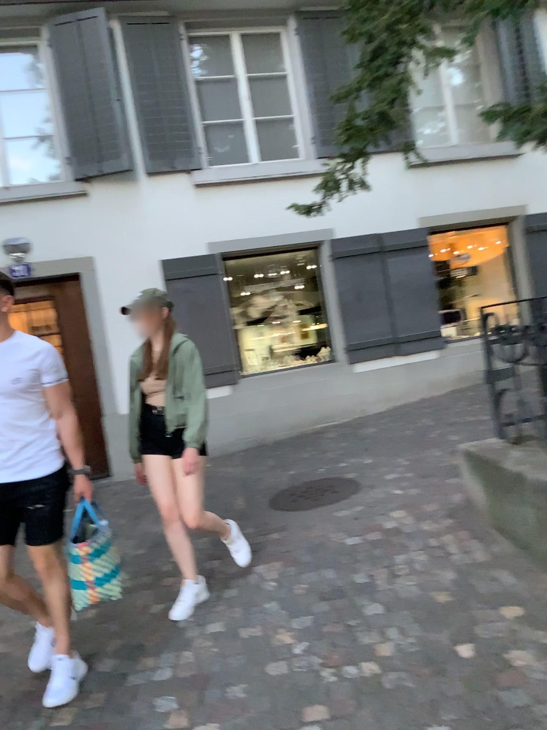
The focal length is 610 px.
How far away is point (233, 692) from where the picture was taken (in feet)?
7.65

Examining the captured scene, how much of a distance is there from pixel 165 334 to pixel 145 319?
0.12 meters

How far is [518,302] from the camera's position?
11.8 feet

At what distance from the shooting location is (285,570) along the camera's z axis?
333cm

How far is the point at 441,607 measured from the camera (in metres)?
2.69

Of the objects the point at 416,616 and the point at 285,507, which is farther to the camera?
the point at 285,507

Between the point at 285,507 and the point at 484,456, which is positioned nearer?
the point at 484,456

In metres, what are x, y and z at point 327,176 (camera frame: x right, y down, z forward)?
(0.23, -0.76, 2.56)

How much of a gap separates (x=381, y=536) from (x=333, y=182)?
2064 millimetres

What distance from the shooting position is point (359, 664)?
2.39 meters

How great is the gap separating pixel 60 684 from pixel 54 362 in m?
1.33

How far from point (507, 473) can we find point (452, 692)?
1.36m

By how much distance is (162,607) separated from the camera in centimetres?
314

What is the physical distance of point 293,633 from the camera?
106 inches

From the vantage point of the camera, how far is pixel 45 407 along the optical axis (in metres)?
2.55

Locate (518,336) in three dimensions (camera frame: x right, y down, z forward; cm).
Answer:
(136, -11, 335)

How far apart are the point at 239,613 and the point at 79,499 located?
986 mm

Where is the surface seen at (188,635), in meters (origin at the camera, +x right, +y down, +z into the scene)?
(-0.39, 1.29, 2.82)

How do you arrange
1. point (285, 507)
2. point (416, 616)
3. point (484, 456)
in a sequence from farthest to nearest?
point (285, 507) → point (484, 456) → point (416, 616)

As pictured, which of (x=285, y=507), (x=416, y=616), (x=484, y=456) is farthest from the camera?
(x=285, y=507)

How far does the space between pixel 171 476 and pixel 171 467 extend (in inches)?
1.7

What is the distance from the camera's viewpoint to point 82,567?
2.53 metres
